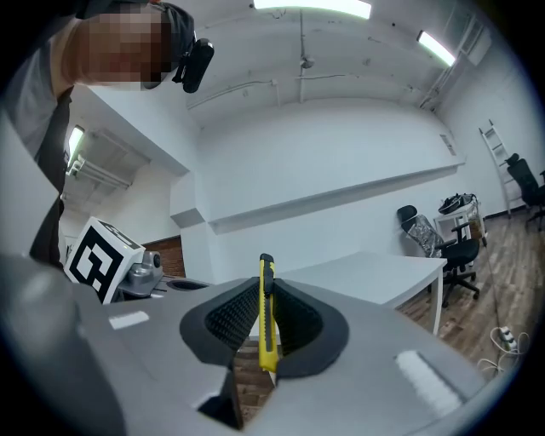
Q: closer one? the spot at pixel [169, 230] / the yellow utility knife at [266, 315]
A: the yellow utility knife at [266, 315]
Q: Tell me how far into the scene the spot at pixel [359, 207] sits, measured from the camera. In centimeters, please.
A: 139.5 centimeters
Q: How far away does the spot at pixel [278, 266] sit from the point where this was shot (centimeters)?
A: 139.4 centimeters
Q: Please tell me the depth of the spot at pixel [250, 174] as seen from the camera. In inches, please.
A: 58.9 inches
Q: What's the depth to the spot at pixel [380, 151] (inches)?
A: 53.0 inches
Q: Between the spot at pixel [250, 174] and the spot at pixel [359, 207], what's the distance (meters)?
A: 1.390 meters
